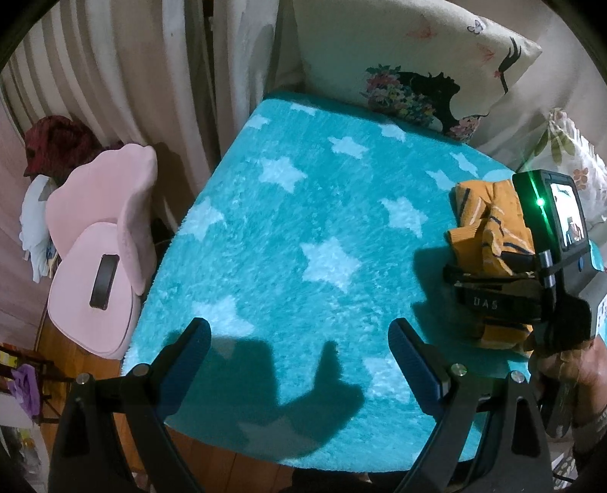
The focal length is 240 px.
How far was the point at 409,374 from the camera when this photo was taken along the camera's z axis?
3.22 inches

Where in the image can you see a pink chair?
(105, 243)

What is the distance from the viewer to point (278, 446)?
136 millimetres

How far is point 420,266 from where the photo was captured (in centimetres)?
22.1

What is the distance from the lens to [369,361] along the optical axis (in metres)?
0.175

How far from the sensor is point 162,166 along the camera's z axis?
26.56 inches

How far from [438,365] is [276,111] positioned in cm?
37.5

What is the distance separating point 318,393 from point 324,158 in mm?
258

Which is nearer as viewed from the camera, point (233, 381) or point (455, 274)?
point (233, 381)

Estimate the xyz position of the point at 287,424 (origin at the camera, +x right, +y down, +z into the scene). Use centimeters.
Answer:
(-1.2, 14.0, 14.6)

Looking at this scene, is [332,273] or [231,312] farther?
[332,273]

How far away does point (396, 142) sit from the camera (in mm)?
316

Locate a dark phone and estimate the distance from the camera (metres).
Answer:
[105,276], 0.480 metres

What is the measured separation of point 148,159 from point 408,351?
68.6 cm

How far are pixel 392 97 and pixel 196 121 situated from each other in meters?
0.376

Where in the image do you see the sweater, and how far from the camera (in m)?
(490, 236), 0.195 m

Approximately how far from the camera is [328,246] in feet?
0.733

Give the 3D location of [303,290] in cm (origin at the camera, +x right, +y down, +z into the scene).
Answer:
(0.0, 3.8, 20.2)

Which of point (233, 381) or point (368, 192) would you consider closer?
point (233, 381)

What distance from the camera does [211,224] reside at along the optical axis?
0.734 ft
